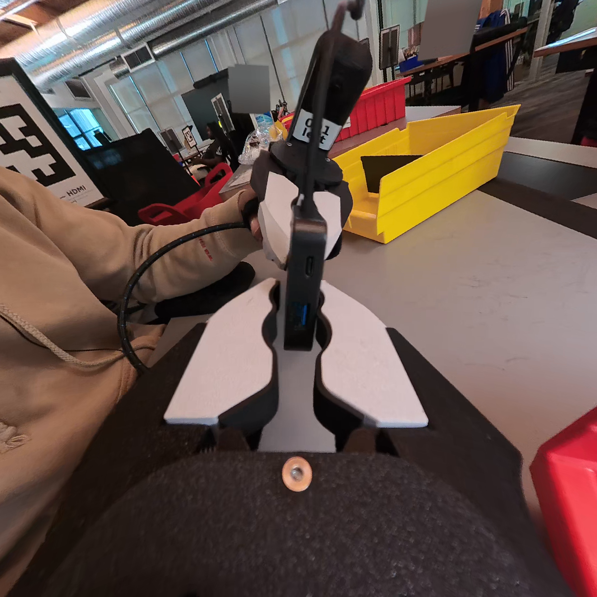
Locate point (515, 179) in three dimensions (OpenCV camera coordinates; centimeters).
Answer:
(36.4, -19.9, 42.1)

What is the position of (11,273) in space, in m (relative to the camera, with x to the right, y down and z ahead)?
(-0.307, -0.027, 0.268)

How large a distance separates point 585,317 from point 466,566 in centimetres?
27.5

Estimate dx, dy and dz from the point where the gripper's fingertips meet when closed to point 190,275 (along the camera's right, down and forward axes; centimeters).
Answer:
(-17.0, -2.9, 25.2)

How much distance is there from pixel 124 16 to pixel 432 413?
260.59 inches

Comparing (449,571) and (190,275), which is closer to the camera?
(449,571)

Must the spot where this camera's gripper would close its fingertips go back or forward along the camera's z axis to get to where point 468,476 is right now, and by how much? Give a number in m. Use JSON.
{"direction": "back", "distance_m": 0.091}

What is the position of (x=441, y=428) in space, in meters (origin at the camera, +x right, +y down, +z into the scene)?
(0.035, 0.032, 0.062)

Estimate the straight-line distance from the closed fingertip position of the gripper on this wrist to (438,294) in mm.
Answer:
207

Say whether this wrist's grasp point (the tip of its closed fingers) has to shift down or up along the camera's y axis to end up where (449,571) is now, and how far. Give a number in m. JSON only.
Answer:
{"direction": "down", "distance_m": 0.050}

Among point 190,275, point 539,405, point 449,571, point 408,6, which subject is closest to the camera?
point 449,571

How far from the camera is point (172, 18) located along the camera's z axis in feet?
14.27

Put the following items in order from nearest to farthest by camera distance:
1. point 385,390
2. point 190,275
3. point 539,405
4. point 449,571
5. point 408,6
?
point 449,571 → point 385,390 → point 539,405 → point 190,275 → point 408,6

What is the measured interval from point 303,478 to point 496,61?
4.10 m

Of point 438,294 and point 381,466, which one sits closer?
point 381,466

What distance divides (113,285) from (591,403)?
0.56 meters

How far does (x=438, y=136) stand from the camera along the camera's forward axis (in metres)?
0.49

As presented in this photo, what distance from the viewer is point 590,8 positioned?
350.1 cm

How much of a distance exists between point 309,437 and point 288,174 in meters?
0.22

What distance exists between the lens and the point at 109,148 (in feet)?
3.30

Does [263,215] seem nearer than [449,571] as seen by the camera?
No

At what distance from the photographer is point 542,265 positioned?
0.27m

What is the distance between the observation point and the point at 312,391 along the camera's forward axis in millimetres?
236

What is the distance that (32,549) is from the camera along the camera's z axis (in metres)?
0.21

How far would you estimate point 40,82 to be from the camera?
4397 mm

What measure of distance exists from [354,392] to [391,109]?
1047 mm

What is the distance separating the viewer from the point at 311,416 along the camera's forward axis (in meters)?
0.22
